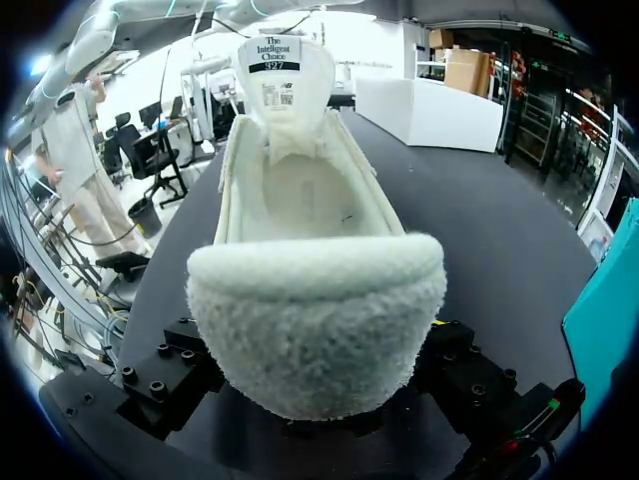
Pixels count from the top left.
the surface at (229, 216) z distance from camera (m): 0.087
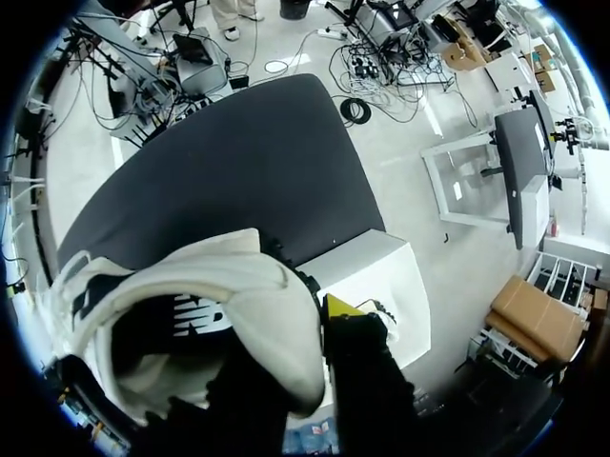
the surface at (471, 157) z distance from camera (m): 1.292
